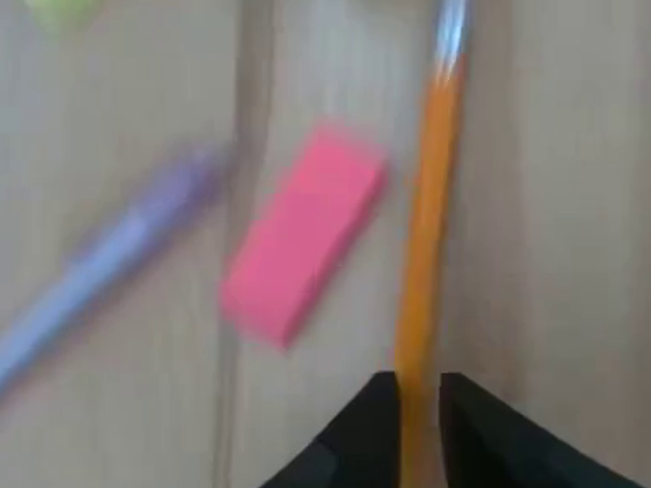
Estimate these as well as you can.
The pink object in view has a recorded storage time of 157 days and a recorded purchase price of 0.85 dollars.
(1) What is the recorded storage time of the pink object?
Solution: 157 days
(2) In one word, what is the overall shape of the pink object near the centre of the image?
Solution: Rectangular
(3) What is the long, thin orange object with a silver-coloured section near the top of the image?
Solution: It is a pencil.
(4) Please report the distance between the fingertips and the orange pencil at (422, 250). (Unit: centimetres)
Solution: 3.3 cm
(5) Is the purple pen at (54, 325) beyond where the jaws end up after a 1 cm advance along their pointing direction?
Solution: yes
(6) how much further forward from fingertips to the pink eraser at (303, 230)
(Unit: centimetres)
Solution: 2.5 cm
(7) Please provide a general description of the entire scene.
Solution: A pink eraser lies between a purple and blue pen-like object and an orange pencil on a light wooden surface. Two dark gripper fingers are visible at the bottom, on either side of the pencil, and part of a blurry green object appears in the upper left corner. The image is somewhat blurred.
